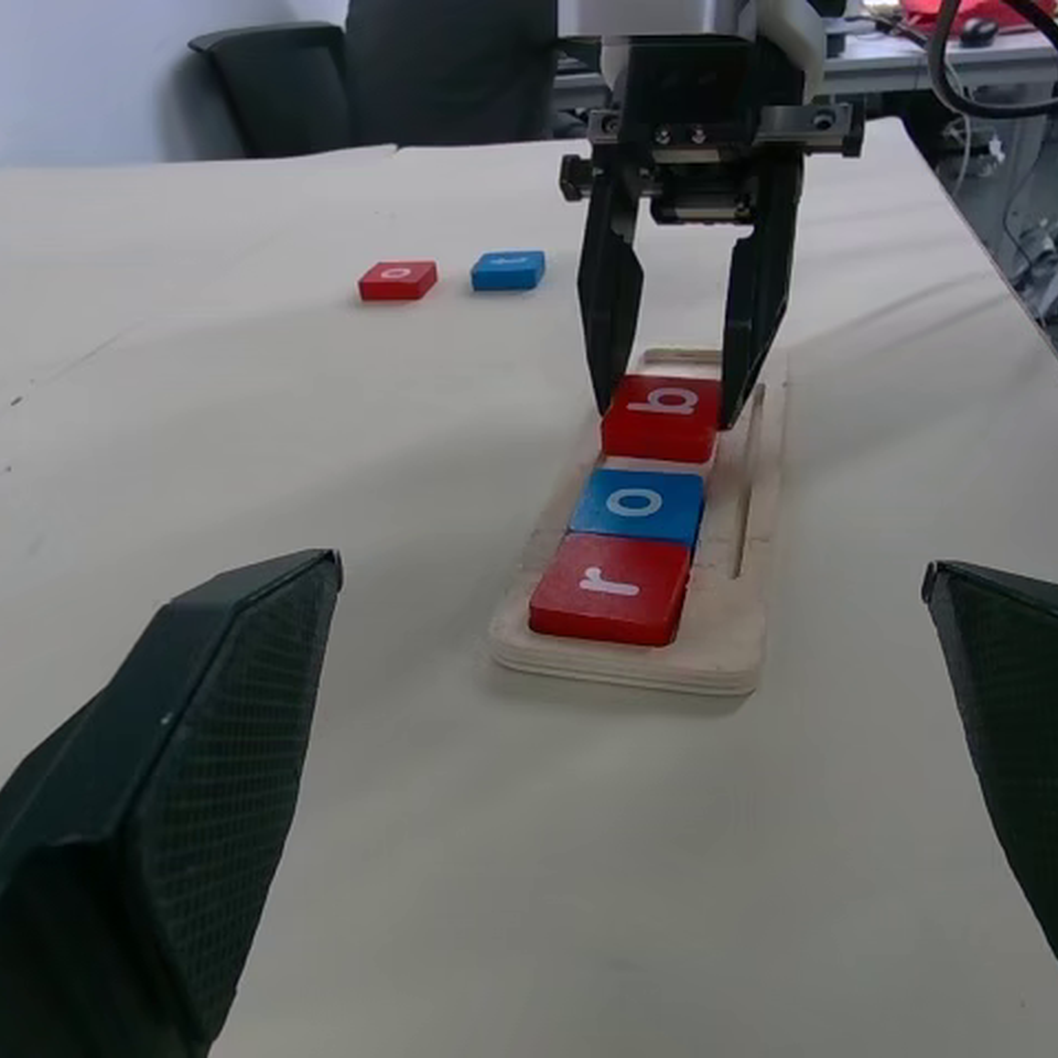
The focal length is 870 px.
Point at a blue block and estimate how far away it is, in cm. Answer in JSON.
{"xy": [642, 505], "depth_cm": 23.0}
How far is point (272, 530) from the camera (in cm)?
25.1
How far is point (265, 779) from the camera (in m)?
0.077
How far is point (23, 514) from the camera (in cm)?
27.2
